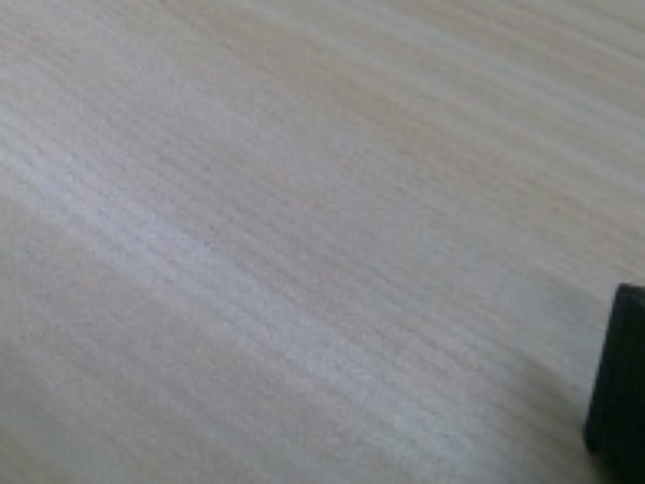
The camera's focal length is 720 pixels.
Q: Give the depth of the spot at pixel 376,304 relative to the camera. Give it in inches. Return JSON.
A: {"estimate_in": 4}
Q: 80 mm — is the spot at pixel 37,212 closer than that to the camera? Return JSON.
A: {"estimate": false}
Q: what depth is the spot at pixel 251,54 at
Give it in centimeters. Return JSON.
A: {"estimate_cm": 13}
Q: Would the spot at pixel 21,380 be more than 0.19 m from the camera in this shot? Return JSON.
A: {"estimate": false}
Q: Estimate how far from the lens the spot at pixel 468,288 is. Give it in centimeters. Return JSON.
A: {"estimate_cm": 11}
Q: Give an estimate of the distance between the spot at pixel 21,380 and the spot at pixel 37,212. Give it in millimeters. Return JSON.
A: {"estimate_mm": 27}
